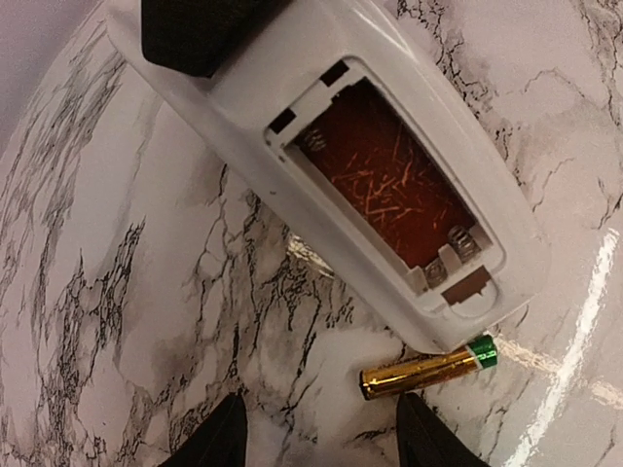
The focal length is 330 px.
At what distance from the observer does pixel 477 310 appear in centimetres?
7.5

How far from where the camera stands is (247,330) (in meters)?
0.117

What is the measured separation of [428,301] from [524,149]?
0.239ft

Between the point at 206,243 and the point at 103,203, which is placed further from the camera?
the point at 103,203

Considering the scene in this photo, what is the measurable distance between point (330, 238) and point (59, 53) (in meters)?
0.433

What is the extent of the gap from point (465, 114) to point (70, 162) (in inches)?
9.64

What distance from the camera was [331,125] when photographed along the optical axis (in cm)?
6.9

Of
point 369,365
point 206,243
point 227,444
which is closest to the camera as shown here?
point 227,444

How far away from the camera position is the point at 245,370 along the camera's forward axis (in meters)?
0.114

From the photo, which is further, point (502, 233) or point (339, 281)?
point (339, 281)

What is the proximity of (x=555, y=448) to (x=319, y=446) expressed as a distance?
0.083m

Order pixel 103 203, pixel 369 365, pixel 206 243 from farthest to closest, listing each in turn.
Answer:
pixel 103 203 > pixel 206 243 > pixel 369 365

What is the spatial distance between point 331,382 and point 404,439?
0.106ft

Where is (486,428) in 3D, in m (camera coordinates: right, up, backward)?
(0.055, -0.061, -0.085)

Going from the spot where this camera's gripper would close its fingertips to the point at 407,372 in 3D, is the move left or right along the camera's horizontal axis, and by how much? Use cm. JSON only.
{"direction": "right", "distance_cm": 2.6}

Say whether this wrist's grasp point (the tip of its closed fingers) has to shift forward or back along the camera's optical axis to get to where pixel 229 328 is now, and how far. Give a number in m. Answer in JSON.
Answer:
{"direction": "forward", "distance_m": 0.027}

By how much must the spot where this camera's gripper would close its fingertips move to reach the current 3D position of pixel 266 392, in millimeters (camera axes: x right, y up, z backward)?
(-20, -2, -17)

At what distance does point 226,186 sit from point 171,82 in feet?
0.244

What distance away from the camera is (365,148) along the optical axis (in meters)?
0.072

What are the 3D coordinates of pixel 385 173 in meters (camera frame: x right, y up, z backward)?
(0.016, 0.016, -0.075)

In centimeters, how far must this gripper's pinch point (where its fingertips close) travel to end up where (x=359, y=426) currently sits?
1.7

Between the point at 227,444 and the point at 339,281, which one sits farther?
the point at 339,281

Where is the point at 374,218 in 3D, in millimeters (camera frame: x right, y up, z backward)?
(14, 5, -79)

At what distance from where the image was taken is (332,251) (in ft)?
0.250

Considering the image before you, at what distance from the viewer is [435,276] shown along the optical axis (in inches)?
3.01

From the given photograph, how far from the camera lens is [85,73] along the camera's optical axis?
216mm

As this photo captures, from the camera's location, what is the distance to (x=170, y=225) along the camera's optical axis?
14.0 centimetres
